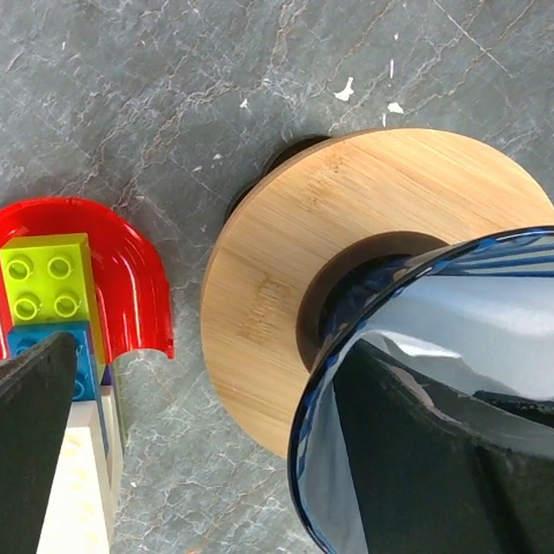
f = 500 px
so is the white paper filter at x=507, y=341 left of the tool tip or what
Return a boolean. False
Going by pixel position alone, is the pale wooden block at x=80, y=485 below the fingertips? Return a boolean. True
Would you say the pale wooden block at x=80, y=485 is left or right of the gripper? left
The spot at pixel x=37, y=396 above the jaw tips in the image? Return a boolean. False
